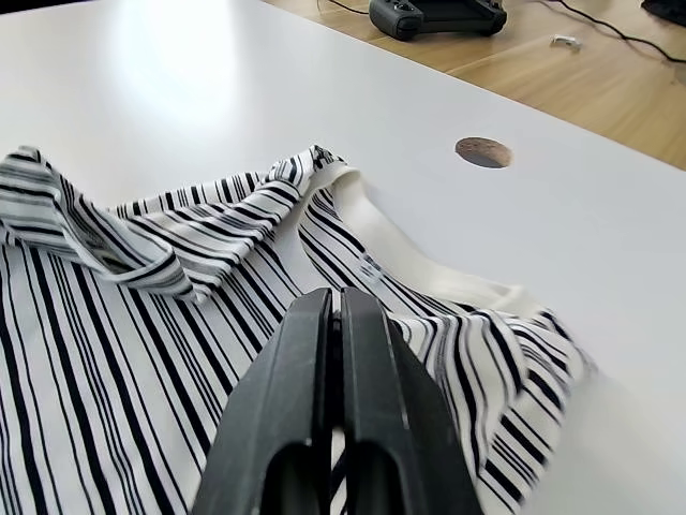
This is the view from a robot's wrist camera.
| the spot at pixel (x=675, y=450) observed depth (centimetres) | 13.8 |
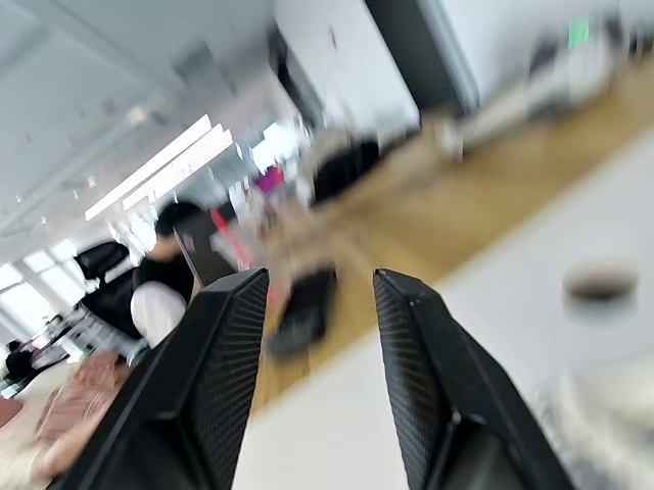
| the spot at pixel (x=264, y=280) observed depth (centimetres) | 9.3 |
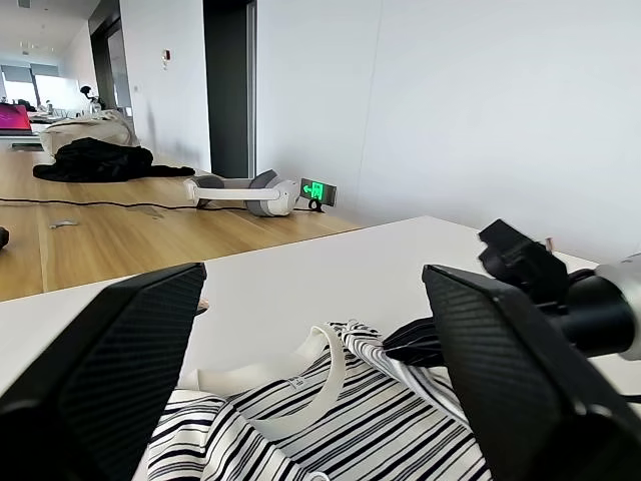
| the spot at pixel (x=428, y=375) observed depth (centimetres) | 21.5 |
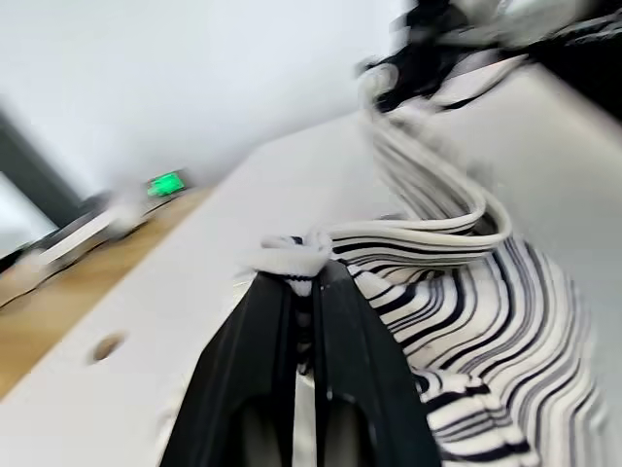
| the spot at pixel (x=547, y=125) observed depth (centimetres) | 39.5 |
